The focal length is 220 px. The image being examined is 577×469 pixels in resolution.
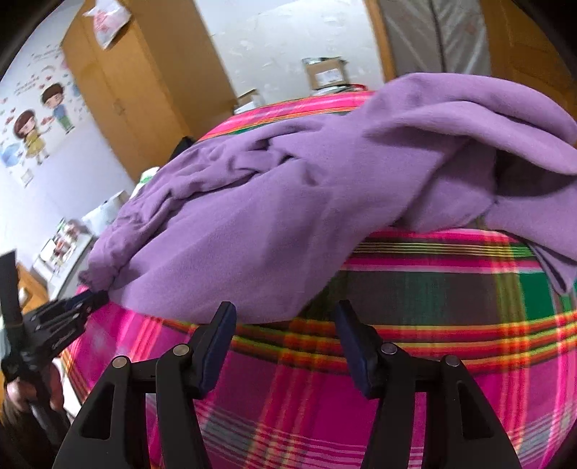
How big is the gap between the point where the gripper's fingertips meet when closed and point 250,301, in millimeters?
26

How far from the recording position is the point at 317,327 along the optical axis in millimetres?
124

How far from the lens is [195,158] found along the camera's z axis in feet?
1.026

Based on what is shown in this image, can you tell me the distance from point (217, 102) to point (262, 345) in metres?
1.380

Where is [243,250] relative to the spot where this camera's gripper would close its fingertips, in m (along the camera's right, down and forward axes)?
(-0.032, -0.034, 0.023)

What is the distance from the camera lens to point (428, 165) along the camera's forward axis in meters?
0.089

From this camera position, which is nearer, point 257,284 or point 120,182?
point 257,284

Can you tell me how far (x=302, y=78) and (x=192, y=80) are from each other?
623 millimetres

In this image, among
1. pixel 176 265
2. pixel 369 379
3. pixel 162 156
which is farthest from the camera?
pixel 162 156

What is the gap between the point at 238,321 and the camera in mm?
135

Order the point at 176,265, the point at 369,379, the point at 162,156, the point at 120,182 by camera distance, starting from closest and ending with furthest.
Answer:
the point at 369,379 → the point at 176,265 → the point at 162,156 → the point at 120,182

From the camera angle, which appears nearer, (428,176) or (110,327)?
(428,176)

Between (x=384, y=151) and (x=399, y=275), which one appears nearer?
(x=384, y=151)

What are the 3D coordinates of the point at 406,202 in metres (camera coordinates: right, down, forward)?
(0.054, -0.021, 0.091)

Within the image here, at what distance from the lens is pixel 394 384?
56mm

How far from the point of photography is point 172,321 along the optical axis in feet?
0.512

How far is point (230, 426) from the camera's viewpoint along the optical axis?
95mm

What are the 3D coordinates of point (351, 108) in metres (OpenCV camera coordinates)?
(0.119, -0.264, 0.349)

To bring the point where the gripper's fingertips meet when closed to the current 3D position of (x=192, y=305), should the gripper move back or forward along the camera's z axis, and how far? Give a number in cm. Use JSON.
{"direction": "forward", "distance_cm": 2.3}

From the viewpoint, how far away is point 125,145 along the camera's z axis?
105.1cm

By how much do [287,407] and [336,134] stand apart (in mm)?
191

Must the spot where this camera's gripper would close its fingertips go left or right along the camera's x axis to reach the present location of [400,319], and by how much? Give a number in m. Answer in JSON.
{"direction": "right", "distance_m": 0.063}

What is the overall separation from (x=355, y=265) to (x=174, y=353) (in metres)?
0.117

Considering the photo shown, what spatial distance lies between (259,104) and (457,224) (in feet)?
4.607

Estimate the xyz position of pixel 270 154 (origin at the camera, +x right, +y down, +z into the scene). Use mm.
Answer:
(-18, -98, 219)

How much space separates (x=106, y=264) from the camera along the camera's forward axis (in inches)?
7.32

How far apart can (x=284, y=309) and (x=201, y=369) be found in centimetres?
6.7
